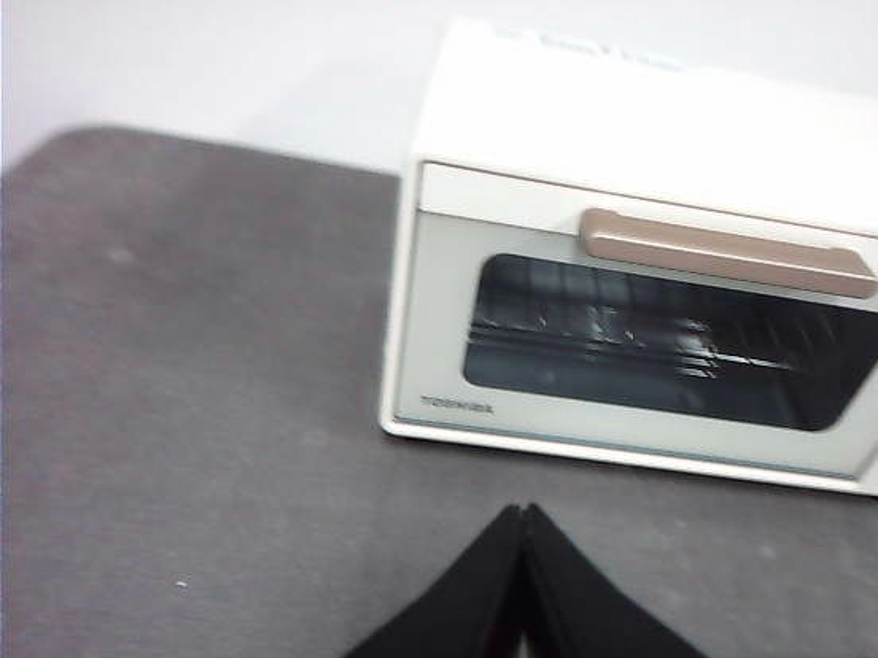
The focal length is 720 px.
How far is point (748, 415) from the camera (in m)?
0.422
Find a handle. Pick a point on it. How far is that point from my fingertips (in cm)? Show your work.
Where the fingertips would meet: pixel (526, 555), depth: about 12.3 cm
Handle: pixel (613, 237), depth: about 30.5 cm
Forward = object depth - fingertip depth = 30.5 - 12.3 = 18.2 cm
Right of the fingertips: about 3.8 cm
Down from the fingertips: about -9.1 cm
Distance = sqrt(forward^2 + right^2 + down^2) = sqrt(18.2^2 + 3.8^2 + (-9.1)^2) = 20.7 cm
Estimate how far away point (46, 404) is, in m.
0.426
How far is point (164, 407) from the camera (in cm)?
44.2
